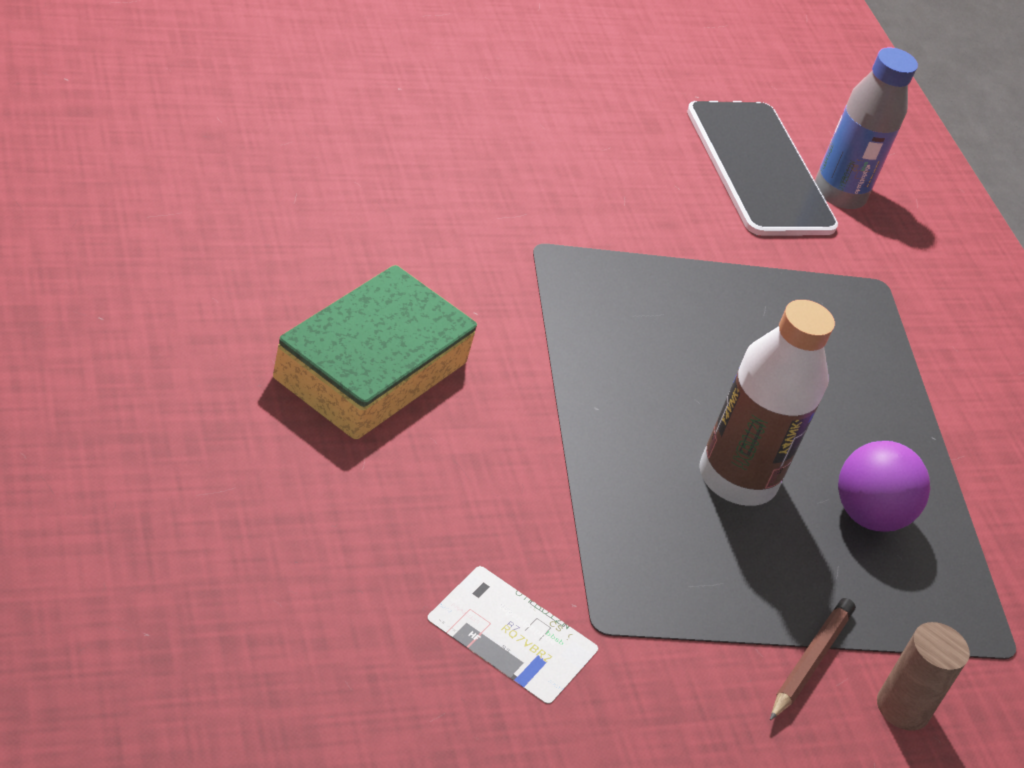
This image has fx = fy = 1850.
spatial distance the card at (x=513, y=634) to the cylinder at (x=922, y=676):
0.230 metres.
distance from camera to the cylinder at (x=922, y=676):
1.035 metres.
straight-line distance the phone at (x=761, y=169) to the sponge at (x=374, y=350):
0.415 metres.
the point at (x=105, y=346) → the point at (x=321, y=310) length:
0.135 metres.
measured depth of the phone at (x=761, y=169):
1.416 metres.
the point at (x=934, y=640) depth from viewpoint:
1.039 metres.
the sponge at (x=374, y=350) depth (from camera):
1.141 metres.
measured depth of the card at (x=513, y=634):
1.052 metres.
